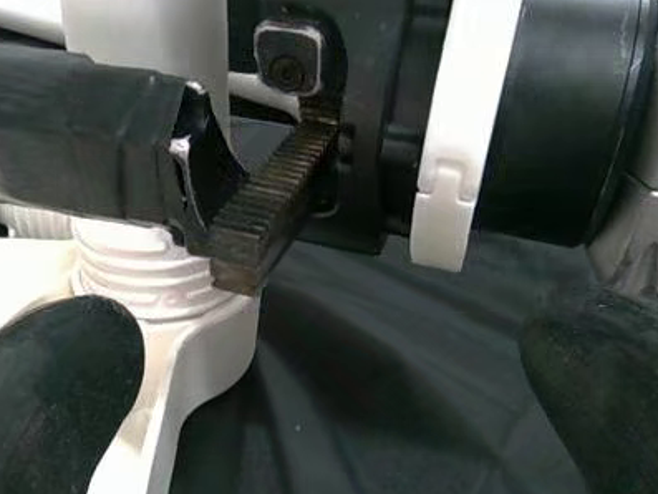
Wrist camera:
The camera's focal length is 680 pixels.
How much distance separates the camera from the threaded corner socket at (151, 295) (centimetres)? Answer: 17.2 cm
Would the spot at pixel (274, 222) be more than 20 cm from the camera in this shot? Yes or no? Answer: no
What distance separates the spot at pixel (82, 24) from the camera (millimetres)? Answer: 136 mm
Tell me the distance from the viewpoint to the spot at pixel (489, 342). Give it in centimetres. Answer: 24.6 cm
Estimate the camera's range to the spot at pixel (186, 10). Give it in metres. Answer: 0.135 m
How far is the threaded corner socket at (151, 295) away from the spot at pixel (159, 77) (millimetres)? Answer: 80 mm
